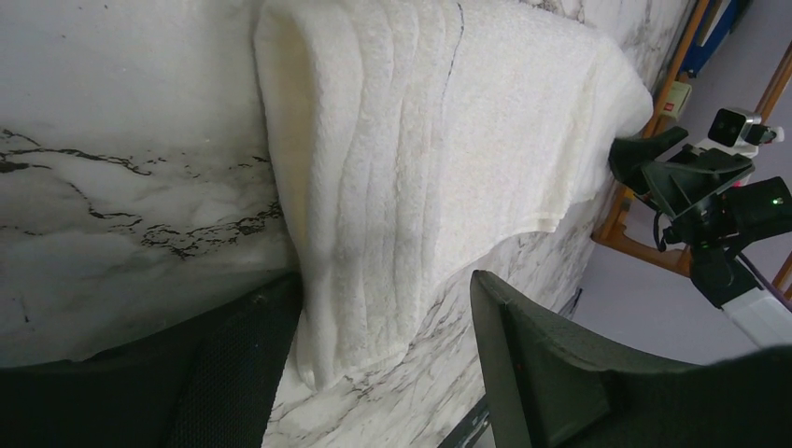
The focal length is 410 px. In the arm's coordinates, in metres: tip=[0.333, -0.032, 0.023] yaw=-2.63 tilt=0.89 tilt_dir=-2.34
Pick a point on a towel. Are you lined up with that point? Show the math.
Towel: at (449, 106)
Where the gripper would land if lowered vertically: (376, 276)
Error right in the image: about 0.052 m
Error up in the image: about 0.048 m
Image right, in the arm's axes = (cos(yaw), sin(yaw)) = (cos(-2.63), sin(-2.63)) = (-0.872, -0.490)
Image up, in the arm's axes = (-sin(yaw), cos(yaw)) = (0.490, -0.872)
Move = error right * image right + error up * image up = 0.052 * (-0.872, -0.490) + 0.048 * (0.490, -0.872) = (-0.022, -0.067) m
Target = tip + move = (0.333, -0.032) + (-0.022, -0.067) = (0.311, -0.099) m
Distance to move = sqrt((-0.022)^2 + (-0.067)^2) = 0.071 m
Lined up (within 0.02 m)? 0.071 >= 0.02, so no
